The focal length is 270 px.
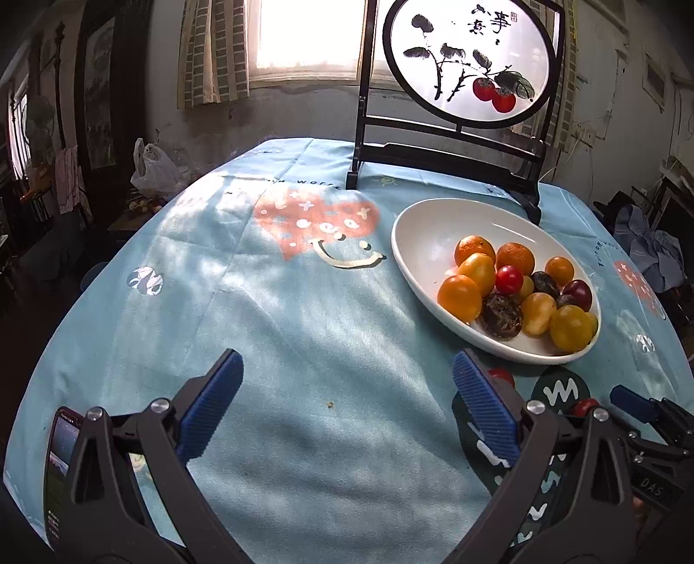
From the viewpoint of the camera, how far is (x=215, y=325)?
0.193 m

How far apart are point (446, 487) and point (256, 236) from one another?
28.5 centimetres

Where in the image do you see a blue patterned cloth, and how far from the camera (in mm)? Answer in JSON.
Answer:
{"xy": [282, 304], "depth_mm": 216}

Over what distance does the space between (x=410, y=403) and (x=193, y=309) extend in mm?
187

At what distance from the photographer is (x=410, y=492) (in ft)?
0.381

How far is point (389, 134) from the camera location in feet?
3.127

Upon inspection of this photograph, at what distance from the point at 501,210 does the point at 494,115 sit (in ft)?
0.603

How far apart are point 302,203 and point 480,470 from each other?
33.6 cm

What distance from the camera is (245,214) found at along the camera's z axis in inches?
11.79

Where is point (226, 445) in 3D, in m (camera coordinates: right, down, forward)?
(-0.075, 0.106, 0.129)

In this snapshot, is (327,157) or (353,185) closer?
(353,185)

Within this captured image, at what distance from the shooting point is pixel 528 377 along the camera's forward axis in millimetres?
171

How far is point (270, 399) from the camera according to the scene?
156mm

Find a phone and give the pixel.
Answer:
(63,460)

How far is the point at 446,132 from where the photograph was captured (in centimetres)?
39.1

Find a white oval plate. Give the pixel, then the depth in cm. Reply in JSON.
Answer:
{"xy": [417, 243], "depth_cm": 28.2}

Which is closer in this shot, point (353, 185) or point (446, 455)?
point (446, 455)

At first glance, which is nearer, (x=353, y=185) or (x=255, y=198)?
(x=255, y=198)

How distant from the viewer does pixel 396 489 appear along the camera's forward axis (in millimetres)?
118

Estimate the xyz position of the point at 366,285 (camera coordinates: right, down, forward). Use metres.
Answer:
(0.018, 0.009, 0.241)
